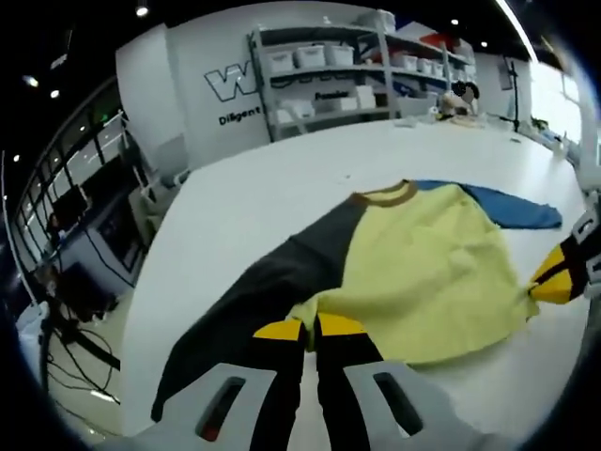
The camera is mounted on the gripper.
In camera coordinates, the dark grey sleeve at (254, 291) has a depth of 8 in.
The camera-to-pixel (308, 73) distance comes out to 75 in.
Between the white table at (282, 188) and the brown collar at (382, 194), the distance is 9 in.
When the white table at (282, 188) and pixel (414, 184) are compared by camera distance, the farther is the white table at (282, 188).
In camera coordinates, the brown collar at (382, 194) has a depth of 13 in.
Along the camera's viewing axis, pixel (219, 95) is 73 in out.
